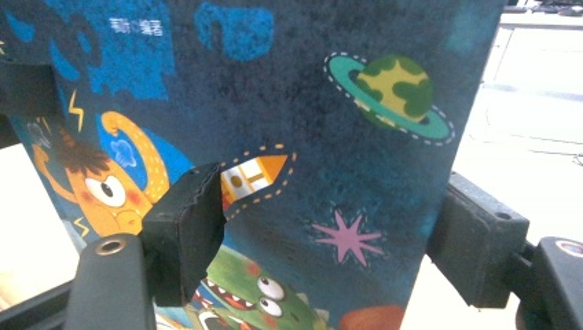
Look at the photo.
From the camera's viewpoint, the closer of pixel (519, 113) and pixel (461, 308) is pixel (461, 308).
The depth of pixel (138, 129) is 10.8 cm.
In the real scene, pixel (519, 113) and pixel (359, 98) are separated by 198.6 cm, point to point.
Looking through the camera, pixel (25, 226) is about 30.8 cm away.
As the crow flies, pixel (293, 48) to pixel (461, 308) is 24.6 cm.
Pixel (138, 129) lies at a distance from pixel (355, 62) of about 8.2 cm.
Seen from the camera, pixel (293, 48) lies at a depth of 7.1 cm.
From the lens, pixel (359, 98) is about 7.0 cm away.
